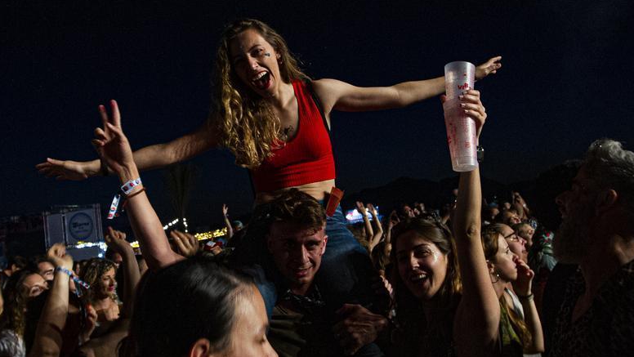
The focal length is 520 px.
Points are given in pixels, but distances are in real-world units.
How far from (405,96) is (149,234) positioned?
1591 mm

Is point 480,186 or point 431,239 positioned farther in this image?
point 431,239

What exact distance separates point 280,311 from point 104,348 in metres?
1.33

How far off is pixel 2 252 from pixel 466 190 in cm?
3210

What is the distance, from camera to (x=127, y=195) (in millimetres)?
2401

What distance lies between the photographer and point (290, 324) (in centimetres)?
259

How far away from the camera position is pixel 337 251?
2.71 m

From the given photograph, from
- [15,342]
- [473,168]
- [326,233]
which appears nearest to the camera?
[473,168]

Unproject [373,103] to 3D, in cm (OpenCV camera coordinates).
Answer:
(33, -43, 298)

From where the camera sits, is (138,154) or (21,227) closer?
(138,154)

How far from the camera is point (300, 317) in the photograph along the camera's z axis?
2.62 m

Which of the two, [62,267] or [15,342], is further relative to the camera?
[15,342]

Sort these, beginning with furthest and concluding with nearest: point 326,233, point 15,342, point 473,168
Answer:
1. point 15,342
2. point 326,233
3. point 473,168

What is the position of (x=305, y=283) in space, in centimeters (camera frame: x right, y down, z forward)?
(-6, 54, 264)

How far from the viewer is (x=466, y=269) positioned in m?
2.18

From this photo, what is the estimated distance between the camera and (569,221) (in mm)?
2143

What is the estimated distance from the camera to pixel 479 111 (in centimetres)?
215

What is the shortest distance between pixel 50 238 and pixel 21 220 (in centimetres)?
885

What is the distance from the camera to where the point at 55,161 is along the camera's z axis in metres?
2.91

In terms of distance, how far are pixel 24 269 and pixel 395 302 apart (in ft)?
12.1

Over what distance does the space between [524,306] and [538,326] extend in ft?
0.48

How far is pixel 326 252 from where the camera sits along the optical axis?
268cm

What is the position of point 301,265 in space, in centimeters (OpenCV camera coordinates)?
(-8, 43, 258)
